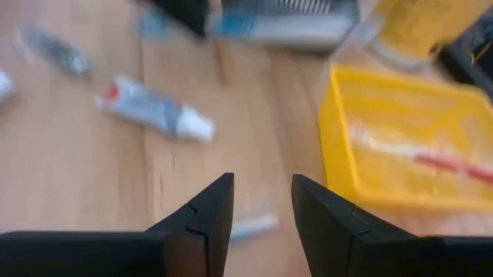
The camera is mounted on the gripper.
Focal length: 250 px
Q1. Moving sideways, through which edge could the red handle seen at (420, 156) leave the frame after the shorter trip: right or left?
A1. right

Q2. If columns are counted from the image's left edge, is the white toothpaste tube seen at (155, 109)'s column number minus the red handle seen at (420, 156)'s positive or negative?
A2. negative

